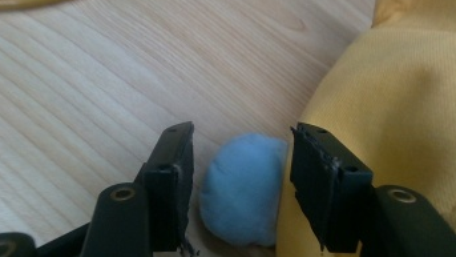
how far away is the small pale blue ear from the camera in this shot 10.4 cm.
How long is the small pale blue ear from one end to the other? 4.2 cm.
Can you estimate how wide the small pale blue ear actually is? 2.7 cm.
